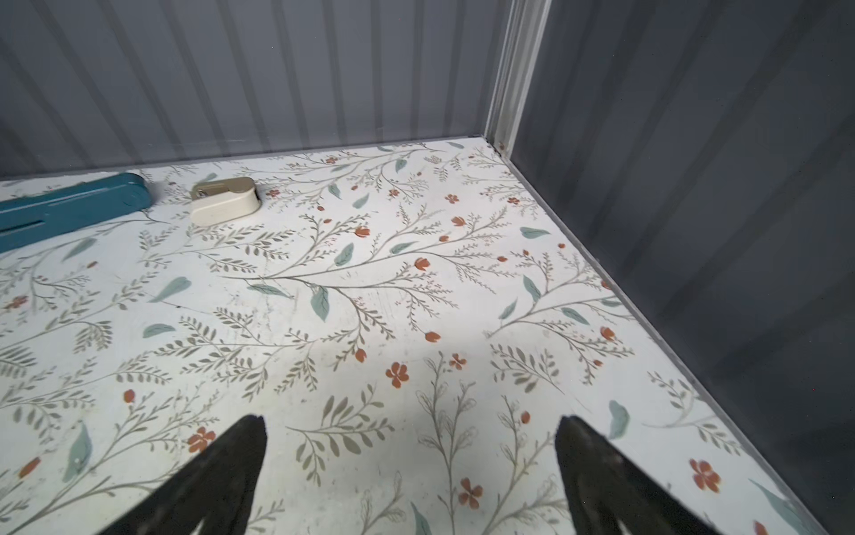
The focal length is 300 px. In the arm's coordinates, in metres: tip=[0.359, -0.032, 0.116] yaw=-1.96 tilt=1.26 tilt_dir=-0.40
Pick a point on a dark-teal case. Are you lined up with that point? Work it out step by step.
Dark-teal case: pixel (68, 208)
Where the gripper would land if it went straight down: (398, 501)
Gap right in the picture ≈ -0.326 m
Gap up in the picture ≈ 0.210 m
Picture right, in the arm's axes = (cos(yaw), sin(yaw)) = (cos(-1.96), sin(-1.96)) = (-0.379, -0.925)
Picture up, in the arm's axes = (-sin(yaw), cos(yaw)) = (0.925, -0.379)
Move = gap right × picture right + gap up × picture up = -0.326 × (-0.379, -0.925) + 0.210 × (0.925, -0.379) = (0.318, 0.222) m
New position = tip + move = (0.359, -0.032) + (0.318, 0.222) = (0.677, 0.190) m
Distance to move = √(0.318² + 0.222²) = 0.388 m
Lined up (within 0.02 m)? 0.388 ≥ 0.02, so no
